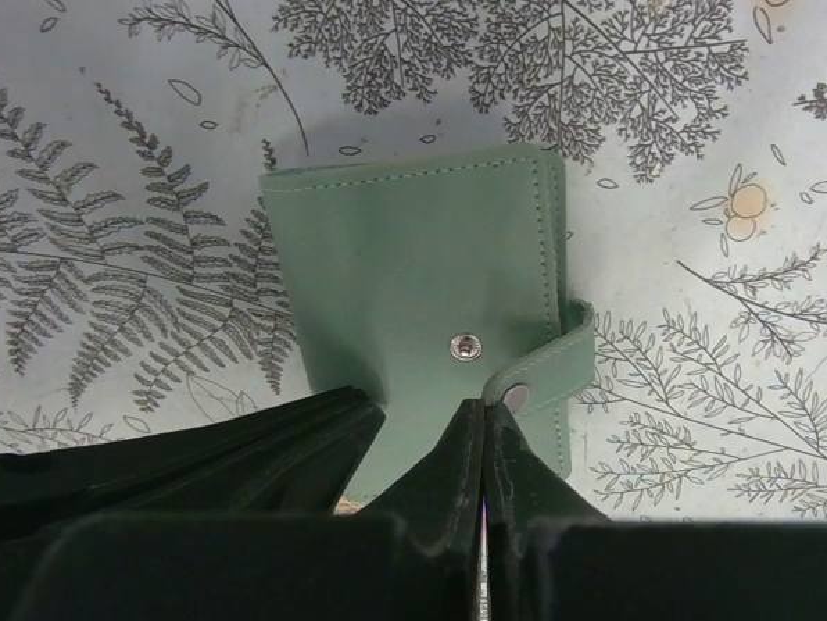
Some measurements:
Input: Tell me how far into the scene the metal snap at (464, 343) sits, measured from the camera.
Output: 17 centimetres
